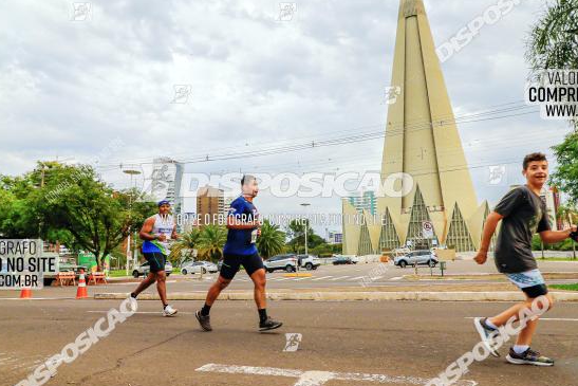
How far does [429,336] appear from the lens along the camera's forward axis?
5642 mm

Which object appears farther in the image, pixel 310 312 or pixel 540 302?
pixel 310 312

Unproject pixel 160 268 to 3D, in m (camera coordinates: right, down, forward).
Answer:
(-2.30, 1.34, 8.10)

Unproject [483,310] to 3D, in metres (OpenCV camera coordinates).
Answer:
(3.60, 2.18, 8.47)

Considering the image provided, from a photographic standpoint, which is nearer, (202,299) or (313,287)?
(202,299)

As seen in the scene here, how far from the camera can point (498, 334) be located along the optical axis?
4.50 metres

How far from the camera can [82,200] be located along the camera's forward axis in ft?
106

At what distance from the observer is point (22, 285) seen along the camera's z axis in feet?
62.2

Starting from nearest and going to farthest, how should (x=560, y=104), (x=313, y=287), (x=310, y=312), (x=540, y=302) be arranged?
(x=540, y=302) → (x=310, y=312) → (x=560, y=104) → (x=313, y=287)

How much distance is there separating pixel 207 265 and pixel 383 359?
41971mm

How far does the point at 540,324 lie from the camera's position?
259 inches

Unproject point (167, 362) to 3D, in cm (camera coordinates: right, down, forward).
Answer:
(-119, 166, 443)

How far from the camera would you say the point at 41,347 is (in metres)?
5.36

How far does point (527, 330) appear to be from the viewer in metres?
4.26

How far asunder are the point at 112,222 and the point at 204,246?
2096 cm

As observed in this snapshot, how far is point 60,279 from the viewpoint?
91.9 ft

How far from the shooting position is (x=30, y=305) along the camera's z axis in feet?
37.1

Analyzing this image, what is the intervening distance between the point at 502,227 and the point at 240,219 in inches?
124

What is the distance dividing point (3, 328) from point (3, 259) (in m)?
19.5

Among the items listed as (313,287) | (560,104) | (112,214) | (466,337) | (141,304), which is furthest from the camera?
(112,214)

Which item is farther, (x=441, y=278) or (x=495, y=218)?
(x=441, y=278)

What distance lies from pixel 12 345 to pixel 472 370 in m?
5.26

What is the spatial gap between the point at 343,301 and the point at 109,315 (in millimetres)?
5497
